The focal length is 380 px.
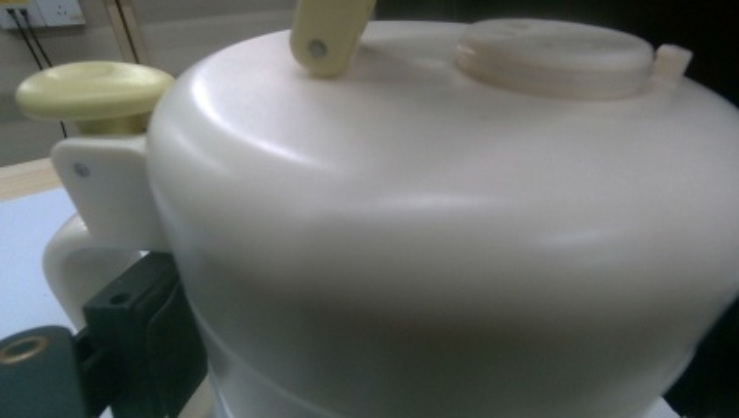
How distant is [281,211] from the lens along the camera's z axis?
39 millimetres

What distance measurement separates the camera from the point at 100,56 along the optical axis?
3.559ft

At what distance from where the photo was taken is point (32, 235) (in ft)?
0.63

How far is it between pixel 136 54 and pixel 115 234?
53.76 inches

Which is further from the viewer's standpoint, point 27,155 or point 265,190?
point 27,155

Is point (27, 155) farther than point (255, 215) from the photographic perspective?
Yes

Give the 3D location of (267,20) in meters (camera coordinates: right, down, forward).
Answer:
(-0.359, -0.666, 1.323)

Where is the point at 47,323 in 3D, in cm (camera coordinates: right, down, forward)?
(-13.0, 4.6, 15.2)

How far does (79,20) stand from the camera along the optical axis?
101.3 cm

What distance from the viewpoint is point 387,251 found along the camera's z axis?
0.122 ft

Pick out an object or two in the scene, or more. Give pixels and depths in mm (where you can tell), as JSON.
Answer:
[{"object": "round cream lid", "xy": [555, 56]}, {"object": "yellow mushroom-shaped button", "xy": [94, 89]}, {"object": "container", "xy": [436, 235], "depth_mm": 37}, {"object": "cream handle", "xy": [82, 256]}]

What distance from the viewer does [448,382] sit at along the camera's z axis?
0.136 feet

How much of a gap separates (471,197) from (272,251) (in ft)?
0.07

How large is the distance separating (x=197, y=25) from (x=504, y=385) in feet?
4.72

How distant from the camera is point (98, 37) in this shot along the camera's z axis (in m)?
1.06

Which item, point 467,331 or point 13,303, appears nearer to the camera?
point 467,331

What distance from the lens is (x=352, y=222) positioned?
0.125 feet
